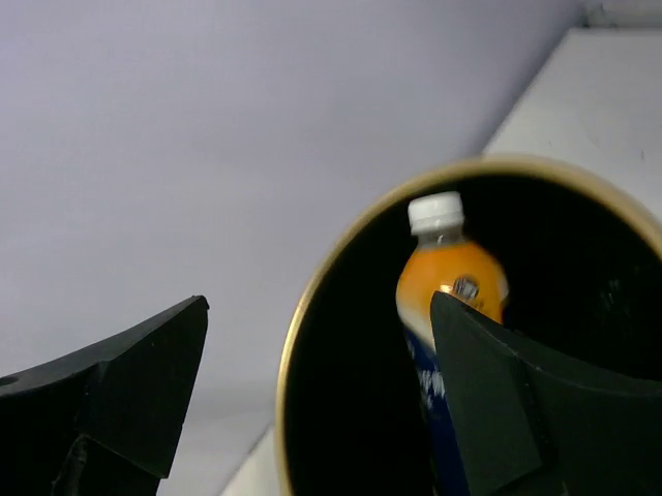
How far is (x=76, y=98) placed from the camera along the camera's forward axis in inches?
14.27

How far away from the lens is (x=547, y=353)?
0.09m

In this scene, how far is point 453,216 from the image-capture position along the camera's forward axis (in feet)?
0.80

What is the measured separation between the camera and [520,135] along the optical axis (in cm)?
51.8

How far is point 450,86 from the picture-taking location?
509 mm

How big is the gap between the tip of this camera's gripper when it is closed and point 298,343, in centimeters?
13.3

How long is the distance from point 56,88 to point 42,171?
0.08m

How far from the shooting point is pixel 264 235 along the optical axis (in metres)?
0.50

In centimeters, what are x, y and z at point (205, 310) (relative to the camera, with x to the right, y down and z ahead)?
(-4.7, 2.2, 15.1)

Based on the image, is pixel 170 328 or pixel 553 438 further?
pixel 170 328

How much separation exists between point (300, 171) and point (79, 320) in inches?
11.99

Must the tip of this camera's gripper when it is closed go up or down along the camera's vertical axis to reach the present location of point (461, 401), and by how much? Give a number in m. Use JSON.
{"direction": "down", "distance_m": 0.024}

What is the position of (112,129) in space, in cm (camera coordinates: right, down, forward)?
(-21.0, -11.5, 38.5)

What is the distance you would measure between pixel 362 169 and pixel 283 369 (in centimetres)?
31.4

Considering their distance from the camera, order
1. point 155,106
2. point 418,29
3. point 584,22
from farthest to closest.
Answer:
point 584,22
point 418,29
point 155,106

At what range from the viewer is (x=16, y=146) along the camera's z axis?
1.181 ft

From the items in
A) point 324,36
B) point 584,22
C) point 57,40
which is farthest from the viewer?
point 584,22

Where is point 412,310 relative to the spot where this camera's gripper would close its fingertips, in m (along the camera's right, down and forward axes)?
(0.053, 0.017, 0.097)

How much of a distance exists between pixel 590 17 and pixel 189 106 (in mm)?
504

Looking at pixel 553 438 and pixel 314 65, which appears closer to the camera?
pixel 553 438

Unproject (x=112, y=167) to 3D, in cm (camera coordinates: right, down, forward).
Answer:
(-21.8, -8.2, 40.0)

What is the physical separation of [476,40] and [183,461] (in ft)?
2.39

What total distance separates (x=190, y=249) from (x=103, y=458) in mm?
410

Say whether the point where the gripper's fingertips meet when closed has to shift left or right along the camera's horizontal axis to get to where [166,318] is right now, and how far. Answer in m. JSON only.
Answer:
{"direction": "left", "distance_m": 0.043}

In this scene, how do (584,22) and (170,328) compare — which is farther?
(584,22)

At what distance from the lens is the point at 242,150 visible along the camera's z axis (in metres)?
0.44

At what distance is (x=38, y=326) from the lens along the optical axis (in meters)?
0.44
